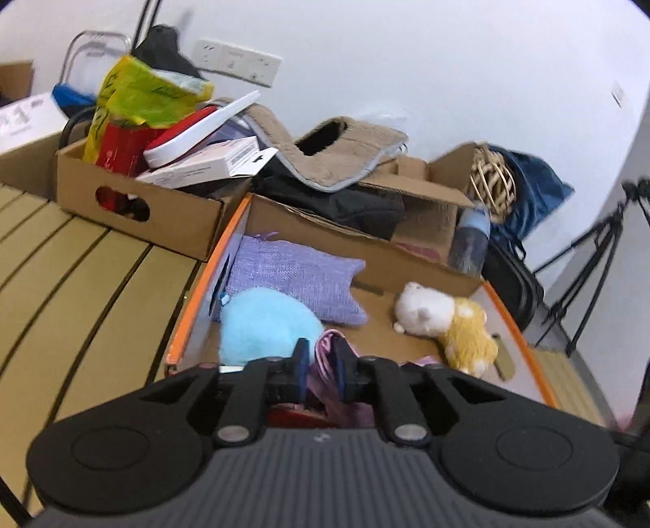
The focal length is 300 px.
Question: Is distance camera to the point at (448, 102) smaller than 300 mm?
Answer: No

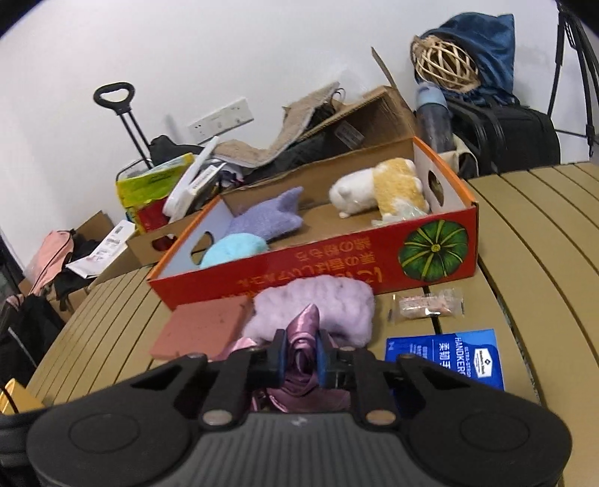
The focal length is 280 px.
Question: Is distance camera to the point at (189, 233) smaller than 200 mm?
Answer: No

